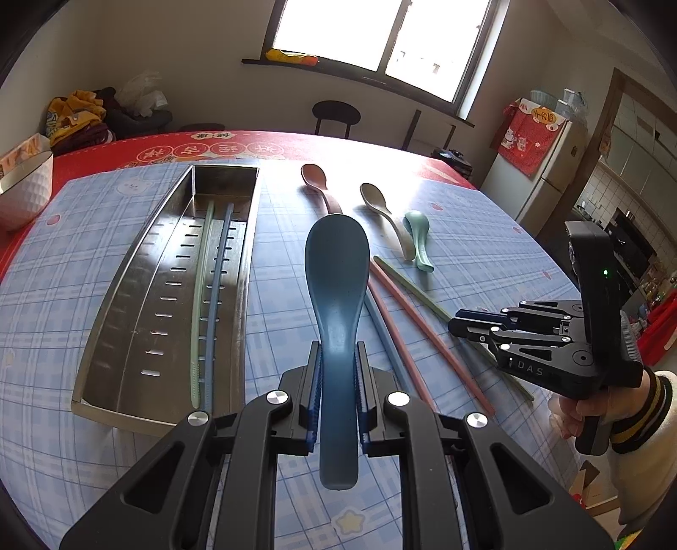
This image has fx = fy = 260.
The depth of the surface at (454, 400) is 17.3 cm.
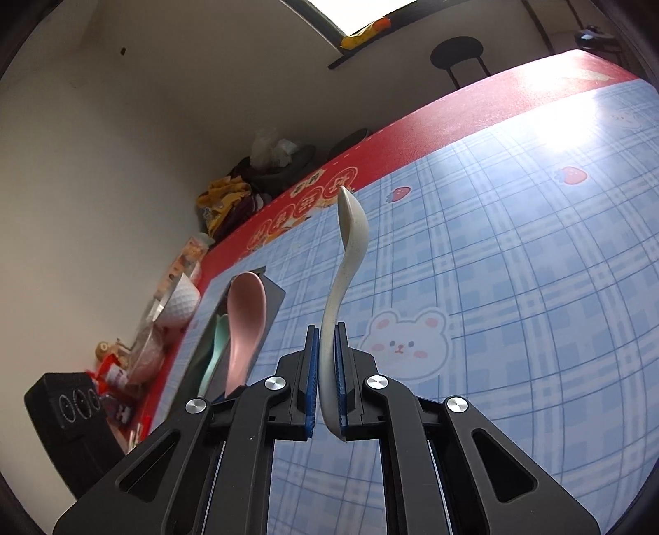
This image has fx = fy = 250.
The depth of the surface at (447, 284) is 15.5 cm.
